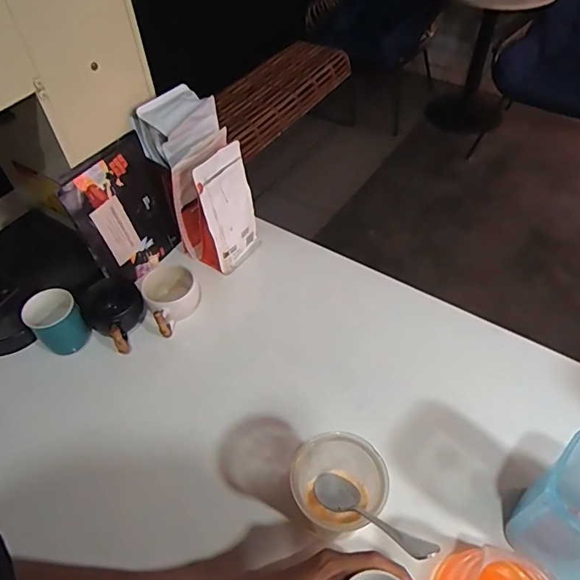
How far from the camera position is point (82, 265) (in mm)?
656

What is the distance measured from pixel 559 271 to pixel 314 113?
4.180ft

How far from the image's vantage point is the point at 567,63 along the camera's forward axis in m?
1.894

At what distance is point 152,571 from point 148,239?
438mm

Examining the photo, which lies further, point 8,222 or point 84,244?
point 8,222

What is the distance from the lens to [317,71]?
6.483 feet

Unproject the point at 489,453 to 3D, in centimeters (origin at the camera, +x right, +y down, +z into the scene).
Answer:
(23.0, 18.8, 53.9)

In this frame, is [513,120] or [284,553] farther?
[513,120]

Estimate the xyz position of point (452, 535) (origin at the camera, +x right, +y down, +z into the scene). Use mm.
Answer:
(171, 259, 492)

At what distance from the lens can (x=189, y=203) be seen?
0.682 metres

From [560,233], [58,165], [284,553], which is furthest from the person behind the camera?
[560,233]

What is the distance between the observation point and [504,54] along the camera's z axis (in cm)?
201.8

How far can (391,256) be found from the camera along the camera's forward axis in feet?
6.277

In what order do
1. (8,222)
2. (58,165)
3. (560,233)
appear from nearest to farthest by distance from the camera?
1. (58,165)
2. (8,222)
3. (560,233)

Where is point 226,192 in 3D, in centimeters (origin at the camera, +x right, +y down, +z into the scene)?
(-9.1, -13.9, 65.9)

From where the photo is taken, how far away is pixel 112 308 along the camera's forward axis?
2.127 ft

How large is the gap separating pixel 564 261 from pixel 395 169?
2.580ft

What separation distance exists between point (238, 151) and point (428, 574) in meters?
0.548

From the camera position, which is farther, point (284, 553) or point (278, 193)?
point (278, 193)

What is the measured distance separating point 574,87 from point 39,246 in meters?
2.076

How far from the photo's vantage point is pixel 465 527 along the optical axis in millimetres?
495

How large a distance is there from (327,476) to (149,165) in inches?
18.74

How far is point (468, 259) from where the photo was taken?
1900 millimetres
